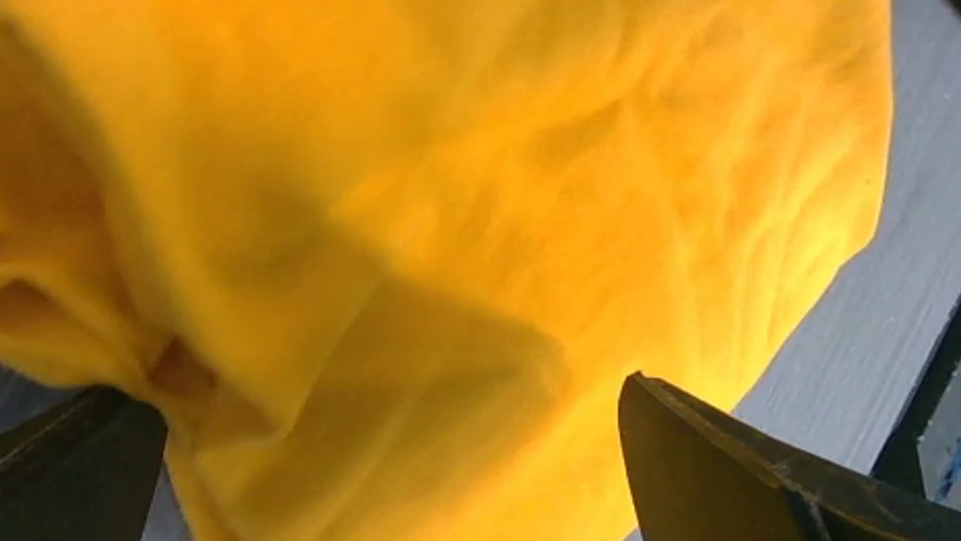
**How far does the arm still need to advance before the fingertips are even with the cloth at (350, 124)?**
Roughly 1.4 cm.

**how far is the cloth at (350, 124) off the gripper centerline, left or right?**
0.5 cm left.

